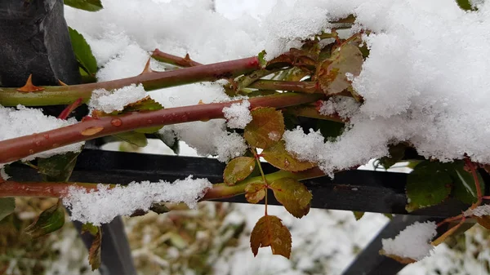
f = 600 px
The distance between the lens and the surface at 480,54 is 0.369 meters.
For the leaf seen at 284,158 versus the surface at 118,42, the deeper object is the surface at 118,42.
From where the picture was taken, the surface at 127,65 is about 0.422 meters away.
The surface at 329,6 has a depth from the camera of 0.379 meters.
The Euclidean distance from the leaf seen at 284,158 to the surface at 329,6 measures 0.102 meters.
